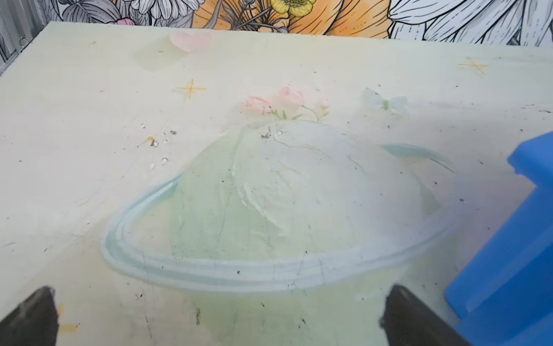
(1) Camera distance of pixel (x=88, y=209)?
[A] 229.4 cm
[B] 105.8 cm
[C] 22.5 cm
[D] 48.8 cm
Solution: C
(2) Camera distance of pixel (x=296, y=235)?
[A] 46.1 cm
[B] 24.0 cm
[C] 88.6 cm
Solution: B
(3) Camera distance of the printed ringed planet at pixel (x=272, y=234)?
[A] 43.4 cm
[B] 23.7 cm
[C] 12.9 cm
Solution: B
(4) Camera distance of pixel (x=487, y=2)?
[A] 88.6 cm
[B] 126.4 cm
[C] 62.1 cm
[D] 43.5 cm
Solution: D
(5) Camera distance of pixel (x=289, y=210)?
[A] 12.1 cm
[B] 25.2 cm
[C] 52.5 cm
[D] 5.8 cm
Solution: B
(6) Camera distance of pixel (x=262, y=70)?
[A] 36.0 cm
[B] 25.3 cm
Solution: A
